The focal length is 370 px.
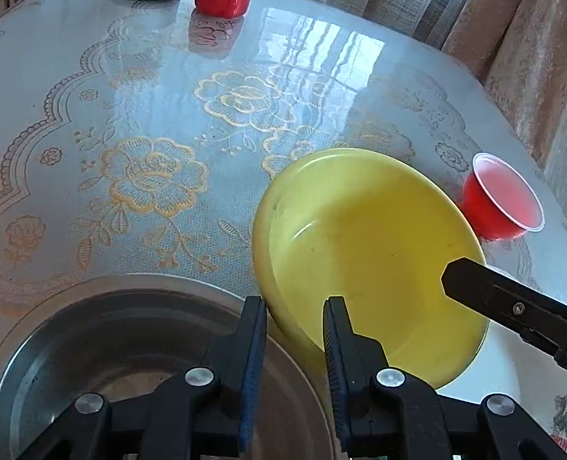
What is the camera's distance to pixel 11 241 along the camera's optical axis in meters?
0.207

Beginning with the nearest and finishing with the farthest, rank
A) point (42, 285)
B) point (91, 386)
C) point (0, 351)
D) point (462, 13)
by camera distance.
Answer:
point (0, 351)
point (91, 386)
point (42, 285)
point (462, 13)

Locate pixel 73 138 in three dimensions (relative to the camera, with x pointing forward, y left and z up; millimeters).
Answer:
(277, 187, 78)

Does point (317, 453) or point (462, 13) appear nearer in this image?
point (317, 453)

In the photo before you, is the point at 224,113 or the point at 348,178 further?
the point at 224,113

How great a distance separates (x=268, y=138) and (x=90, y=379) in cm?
26.9

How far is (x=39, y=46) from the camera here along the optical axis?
338 millimetres

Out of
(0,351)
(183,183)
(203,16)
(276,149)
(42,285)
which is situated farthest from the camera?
(203,16)

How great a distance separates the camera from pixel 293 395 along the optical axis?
173 millimetres

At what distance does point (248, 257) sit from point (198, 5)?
44.4 centimetres

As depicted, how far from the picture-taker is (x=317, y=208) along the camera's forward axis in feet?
0.570

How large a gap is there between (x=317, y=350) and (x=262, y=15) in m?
0.603

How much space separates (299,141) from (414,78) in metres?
0.365

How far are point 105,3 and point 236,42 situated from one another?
0.238 m

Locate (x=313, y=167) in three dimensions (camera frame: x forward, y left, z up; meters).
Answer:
(0.159, -0.013, 0.027)

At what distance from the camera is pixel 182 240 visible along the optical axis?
0.844 ft

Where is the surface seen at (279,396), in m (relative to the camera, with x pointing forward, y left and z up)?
(0.177, 0.002, -0.088)

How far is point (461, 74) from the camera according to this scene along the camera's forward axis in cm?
72.1

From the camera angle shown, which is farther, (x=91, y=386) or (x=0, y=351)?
(x=91, y=386)

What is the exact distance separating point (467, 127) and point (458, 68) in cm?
31.1

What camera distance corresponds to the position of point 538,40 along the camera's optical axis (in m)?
0.690

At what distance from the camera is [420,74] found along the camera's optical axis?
61.4cm

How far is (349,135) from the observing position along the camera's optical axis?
1.327 feet
